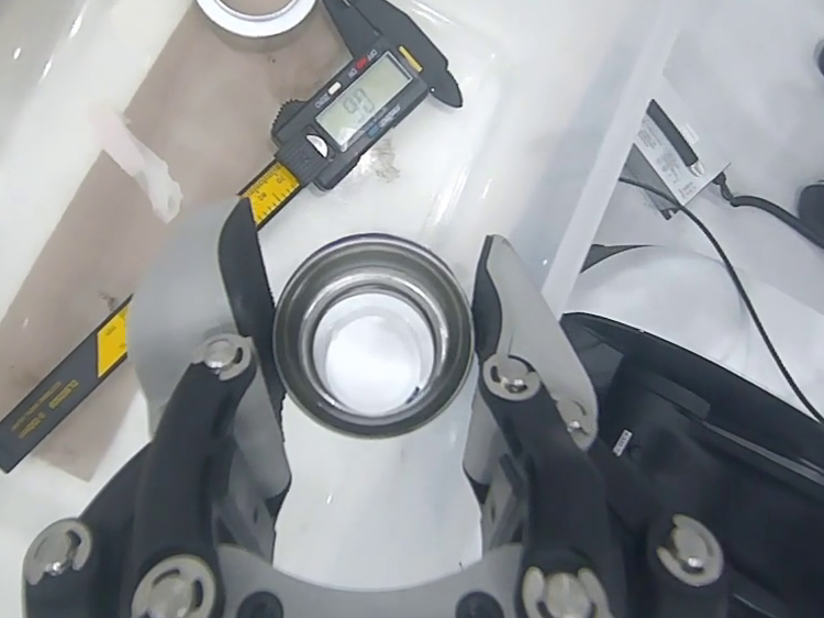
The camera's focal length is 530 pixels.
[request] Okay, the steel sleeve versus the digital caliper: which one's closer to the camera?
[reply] the steel sleeve
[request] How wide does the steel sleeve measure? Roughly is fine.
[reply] 4 cm
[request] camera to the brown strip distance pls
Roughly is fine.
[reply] 21 cm
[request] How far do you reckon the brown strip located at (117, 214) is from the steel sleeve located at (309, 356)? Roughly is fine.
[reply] 13 cm
